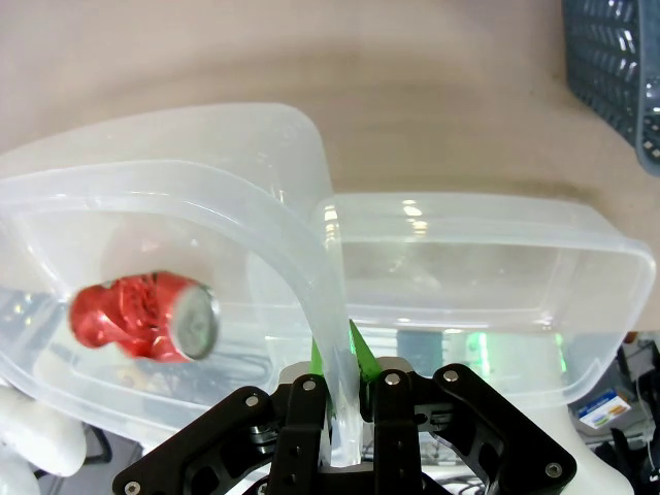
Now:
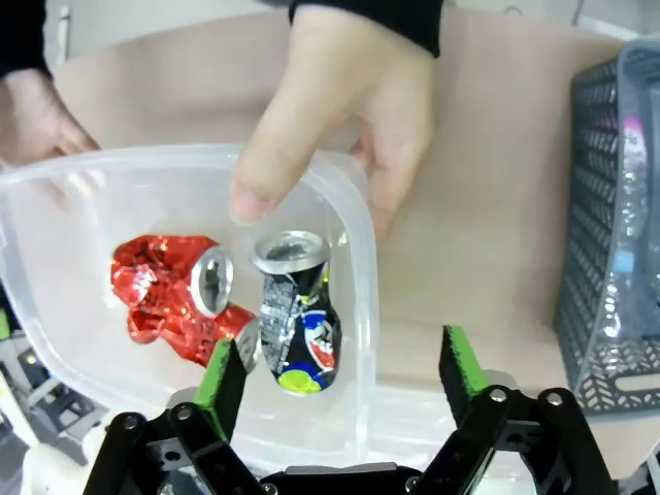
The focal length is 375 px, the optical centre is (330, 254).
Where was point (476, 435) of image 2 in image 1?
on the gripper
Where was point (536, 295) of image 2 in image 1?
[539, 34]
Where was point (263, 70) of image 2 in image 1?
out of view
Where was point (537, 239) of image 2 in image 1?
out of view
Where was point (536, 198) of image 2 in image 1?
out of view
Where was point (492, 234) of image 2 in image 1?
out of view
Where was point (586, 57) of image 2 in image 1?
out of view
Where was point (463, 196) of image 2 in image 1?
out of view
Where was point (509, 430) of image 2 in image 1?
on the gripper
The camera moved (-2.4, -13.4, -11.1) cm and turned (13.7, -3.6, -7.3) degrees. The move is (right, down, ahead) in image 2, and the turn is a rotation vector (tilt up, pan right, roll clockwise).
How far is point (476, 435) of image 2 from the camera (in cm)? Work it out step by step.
In image 1: it moves with the camera, so can't triangulate
Estimated depth ≈ 8.2 cm
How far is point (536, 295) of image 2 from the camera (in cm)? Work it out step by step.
In image 1: (539, 34)
Lens distortion: too large to triangulate
Estimated depth ≈ 35.0 cm
